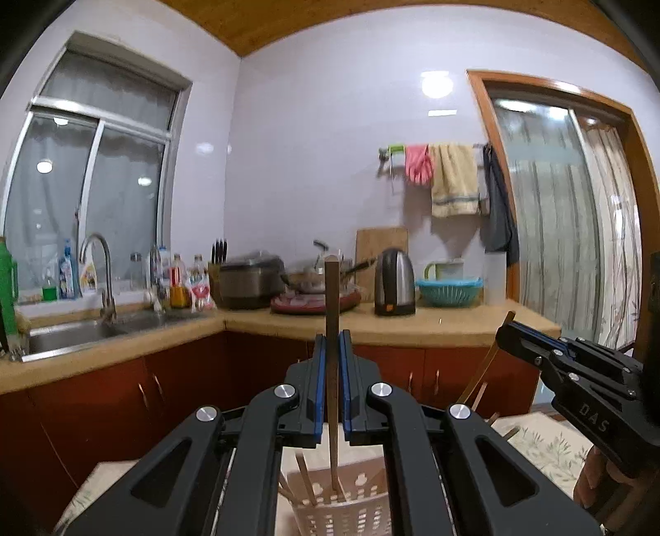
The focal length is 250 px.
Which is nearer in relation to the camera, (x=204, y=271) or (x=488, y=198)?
(x=488, y=198)

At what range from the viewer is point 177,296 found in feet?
3.551

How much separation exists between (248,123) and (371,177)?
3.479 feet

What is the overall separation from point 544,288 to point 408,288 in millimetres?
1083

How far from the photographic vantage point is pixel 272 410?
0.067 meters

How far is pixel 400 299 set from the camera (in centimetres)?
82.6

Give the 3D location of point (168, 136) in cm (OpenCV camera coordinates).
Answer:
(-107.7, -93.4, 121.5)

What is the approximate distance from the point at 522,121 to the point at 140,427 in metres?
2.395

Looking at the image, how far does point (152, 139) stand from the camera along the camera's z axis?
1.136m

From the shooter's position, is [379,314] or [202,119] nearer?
[379,314]

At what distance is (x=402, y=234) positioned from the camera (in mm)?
1183

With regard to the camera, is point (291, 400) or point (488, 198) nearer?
point (291, 400)

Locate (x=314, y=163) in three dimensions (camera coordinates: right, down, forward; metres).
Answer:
(-0.103, -0.665, 1.361)

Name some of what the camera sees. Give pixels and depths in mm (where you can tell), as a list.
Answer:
- sink [71,334]
- pink perforated utensil basket [346,516]
- dark brown chopstick [332,313]: 106 mm
- leaf-patterned cloth [549,445]

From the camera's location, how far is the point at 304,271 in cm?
98.5

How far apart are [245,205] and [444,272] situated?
1.278m

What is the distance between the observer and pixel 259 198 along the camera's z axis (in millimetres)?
1517

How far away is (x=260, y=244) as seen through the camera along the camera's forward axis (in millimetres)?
1525
